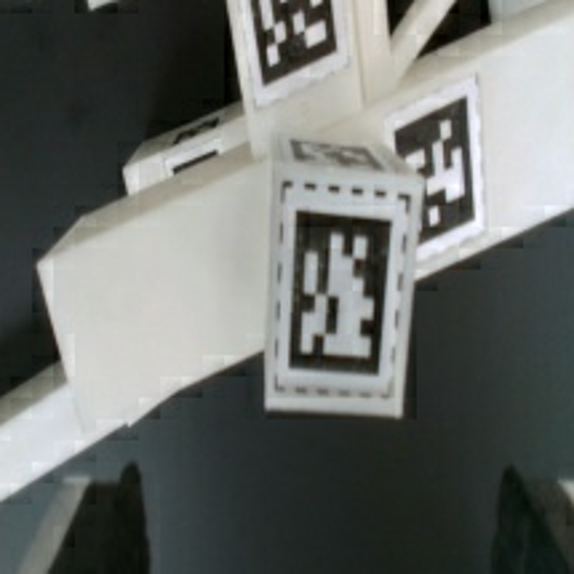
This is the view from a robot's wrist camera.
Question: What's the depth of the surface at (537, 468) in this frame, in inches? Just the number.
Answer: 9.6

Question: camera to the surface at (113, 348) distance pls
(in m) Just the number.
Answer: 0.118

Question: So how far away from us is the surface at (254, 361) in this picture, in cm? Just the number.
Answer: 22.9

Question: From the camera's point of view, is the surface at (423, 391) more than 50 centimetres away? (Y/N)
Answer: N

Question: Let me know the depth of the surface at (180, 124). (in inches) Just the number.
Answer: 8.1

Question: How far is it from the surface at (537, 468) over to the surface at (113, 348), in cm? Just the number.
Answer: 23.7

